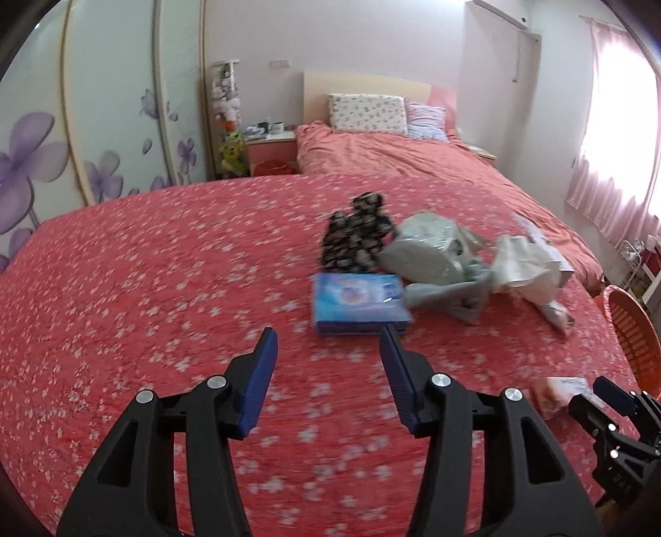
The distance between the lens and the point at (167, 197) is 37 centimeters.
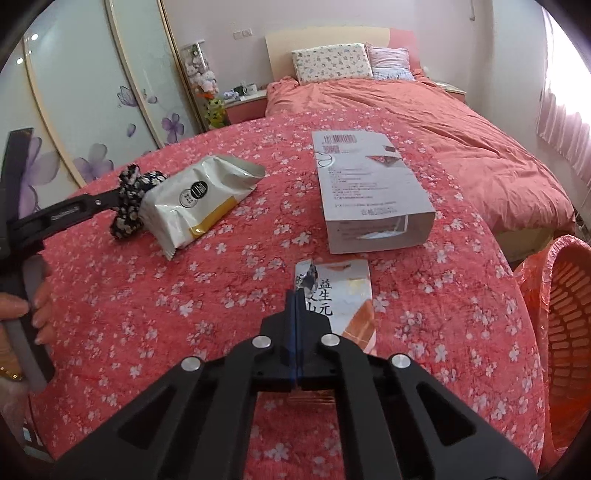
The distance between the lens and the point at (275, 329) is 9 centimeters.
